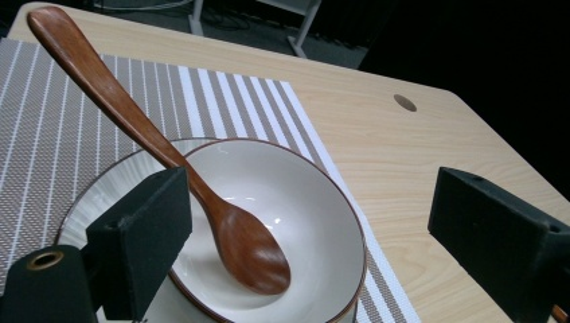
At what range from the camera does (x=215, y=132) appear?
0.292 meters

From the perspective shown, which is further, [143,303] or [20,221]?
[20,221]

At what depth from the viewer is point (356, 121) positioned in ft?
1.383

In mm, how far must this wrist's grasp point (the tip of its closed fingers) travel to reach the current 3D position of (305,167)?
83

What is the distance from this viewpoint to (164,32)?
15.03 inches

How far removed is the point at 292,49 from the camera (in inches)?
86.24

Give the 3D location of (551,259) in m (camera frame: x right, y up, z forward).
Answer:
(0.057, -0.021, 0.062)

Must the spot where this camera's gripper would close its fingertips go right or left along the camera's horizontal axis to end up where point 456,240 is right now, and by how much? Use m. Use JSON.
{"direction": "right", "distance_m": 0.042}

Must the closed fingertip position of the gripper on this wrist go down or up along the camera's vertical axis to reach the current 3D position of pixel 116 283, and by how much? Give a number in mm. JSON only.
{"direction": "down", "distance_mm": 18}

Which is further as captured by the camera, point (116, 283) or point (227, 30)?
point (227, 30)

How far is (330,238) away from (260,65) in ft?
1.010

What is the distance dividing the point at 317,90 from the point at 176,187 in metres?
0.382

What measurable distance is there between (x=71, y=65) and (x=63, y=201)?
11.6 cm

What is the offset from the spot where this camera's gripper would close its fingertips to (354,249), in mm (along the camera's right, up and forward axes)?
(31, -44, 58)

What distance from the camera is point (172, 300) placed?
0.124 m

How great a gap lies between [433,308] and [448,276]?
0.157 ft

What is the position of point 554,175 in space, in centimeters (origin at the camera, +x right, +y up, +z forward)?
(101.7, -5.2, 109.3)

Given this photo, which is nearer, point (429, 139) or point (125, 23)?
point (125, 23)

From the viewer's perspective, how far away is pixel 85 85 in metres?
0.121

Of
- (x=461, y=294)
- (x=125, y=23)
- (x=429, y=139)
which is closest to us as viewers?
(x=461, y=294)

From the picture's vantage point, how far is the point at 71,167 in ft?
0.688

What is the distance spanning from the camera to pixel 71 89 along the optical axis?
0.846 ft

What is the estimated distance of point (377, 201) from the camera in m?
0.318

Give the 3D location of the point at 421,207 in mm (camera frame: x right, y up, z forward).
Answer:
(160, -54, 341)

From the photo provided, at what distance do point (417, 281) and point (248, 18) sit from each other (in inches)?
94.37

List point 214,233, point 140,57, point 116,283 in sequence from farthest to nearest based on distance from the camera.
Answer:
point 140,57
point 214,233
point 116,283

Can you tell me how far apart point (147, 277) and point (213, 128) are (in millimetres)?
238
